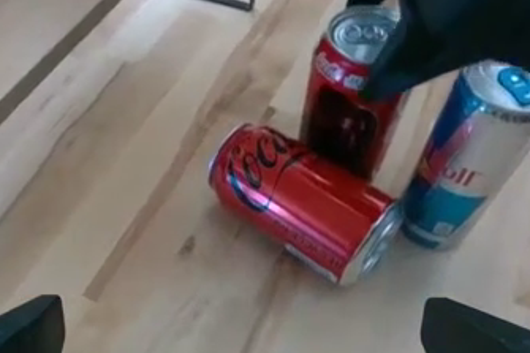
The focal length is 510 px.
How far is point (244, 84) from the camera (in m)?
0.462
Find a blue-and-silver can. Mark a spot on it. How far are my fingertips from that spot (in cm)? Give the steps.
Where the fingertips would meet: pixel (245, 319), depth ≈ 11.0 cm
Blue-and-silver can: pixel (469, 154), depth ≈ 28.4 cm
Forward = object depth - fingertip depth = 28.4 - 11.0 = 17.4 cm
Right of the fingertips ≈ 14.1 cm
Down from the fingertips ≈ -6.1 cm
Total distance = √(forward² + right² + down²) = √(17.4² + 14.1² + (-6.1)²) = 23.2 cm
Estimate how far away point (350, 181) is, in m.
0.321
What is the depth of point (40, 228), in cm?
38.8
